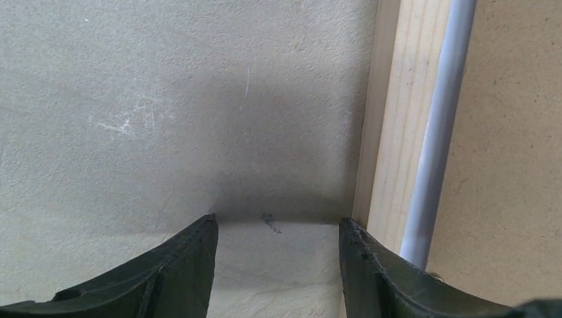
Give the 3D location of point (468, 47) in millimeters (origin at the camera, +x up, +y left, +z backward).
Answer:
(38, -64, -122)

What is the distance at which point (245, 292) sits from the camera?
0.556ft

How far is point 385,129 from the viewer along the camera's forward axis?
0.123m

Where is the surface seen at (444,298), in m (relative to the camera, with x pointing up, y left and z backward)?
(-0.027, -0.032, -0.069)

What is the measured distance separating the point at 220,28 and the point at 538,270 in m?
0.179

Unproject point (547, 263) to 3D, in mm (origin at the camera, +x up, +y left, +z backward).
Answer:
(-50, -127, -165)

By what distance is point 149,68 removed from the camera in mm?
121

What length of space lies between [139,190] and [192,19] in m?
0.067

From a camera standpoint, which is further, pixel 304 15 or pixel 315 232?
pixel 315 232

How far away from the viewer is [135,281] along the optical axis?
8.2cm

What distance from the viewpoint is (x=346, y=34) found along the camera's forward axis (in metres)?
0.119

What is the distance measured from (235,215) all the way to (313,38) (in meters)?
0.075

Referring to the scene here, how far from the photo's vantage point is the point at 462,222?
154mm

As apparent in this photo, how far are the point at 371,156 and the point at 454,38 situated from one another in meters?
0.049

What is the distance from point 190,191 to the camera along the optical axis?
0.143 meters

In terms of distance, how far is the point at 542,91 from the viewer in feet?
0.426

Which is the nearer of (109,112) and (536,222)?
(109,112)

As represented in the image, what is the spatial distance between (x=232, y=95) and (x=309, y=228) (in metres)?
0.065

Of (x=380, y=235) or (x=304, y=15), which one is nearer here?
(x=304, y=15)

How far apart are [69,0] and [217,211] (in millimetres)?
86

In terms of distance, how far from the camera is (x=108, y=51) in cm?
11.8
